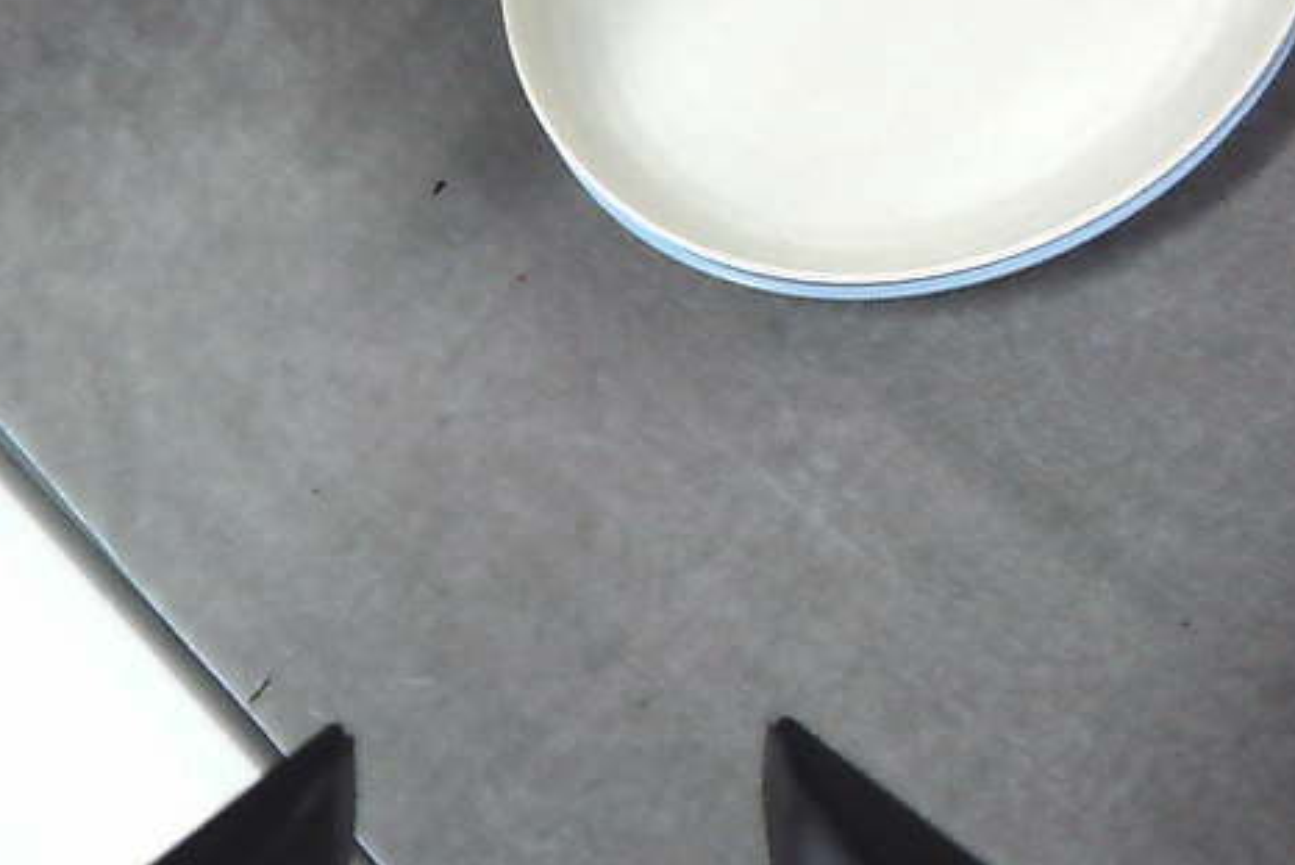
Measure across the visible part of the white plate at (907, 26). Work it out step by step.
Physical size ≈ 18.8 cm
Edge pixels: (509, 50), (1290, 50)
Size in the image = 1290 − 509 = 781 px
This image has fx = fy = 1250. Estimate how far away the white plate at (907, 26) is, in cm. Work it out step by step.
Distance from the camera = focal length × physical size ÷ size in the image = 1250 × 18.8 ÷ 781 = 30.1 cm
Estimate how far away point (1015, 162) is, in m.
0.310
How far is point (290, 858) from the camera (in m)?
0.099
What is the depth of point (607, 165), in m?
0.336
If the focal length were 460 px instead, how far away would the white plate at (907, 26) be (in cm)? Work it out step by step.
Distance from the camera = focal length × physical size ÷ size in the image = 460 × 18.8 ÷ 781 = 11.1 cm
